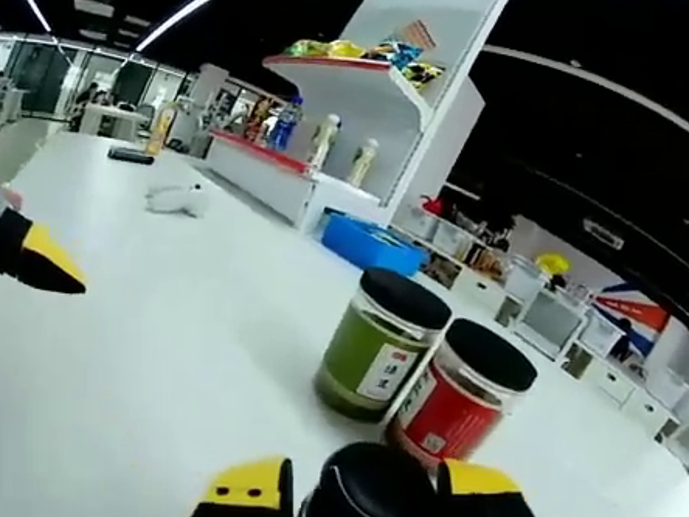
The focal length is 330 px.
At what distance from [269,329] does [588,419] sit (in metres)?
0.675

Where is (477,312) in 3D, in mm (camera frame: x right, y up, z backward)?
(411, -162, -946)

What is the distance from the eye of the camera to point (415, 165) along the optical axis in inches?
43.68

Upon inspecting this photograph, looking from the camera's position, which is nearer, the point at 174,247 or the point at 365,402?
the point at 365,402

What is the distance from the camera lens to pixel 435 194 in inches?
136.65

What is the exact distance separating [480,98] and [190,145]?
4255mm

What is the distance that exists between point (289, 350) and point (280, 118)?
0.909 metres

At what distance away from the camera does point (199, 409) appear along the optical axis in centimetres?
20.6

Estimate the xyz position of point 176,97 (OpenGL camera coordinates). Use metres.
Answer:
(-3.392, 3.355, -5.405)

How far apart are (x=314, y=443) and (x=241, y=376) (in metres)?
0.087

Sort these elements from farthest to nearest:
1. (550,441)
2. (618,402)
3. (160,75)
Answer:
(160,75)
(618,402)
(550,441)

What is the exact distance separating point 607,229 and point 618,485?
641.4cm

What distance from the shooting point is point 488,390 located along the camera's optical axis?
0.674ft

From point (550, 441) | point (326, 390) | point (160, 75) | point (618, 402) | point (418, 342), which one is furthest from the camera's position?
point (160, 75)

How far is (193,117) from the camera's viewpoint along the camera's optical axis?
4.860 meters

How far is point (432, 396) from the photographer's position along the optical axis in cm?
22.9

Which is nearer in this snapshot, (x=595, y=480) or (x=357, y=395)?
(x=357, y=395)

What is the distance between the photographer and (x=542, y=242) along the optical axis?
20.127 ft

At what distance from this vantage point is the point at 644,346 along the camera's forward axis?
4.438 metres

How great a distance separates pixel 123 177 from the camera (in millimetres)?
676

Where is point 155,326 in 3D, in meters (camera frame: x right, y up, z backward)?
(-0.179, -0.058, -0.268)

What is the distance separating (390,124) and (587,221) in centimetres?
602.5

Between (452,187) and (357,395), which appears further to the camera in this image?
(452,187)
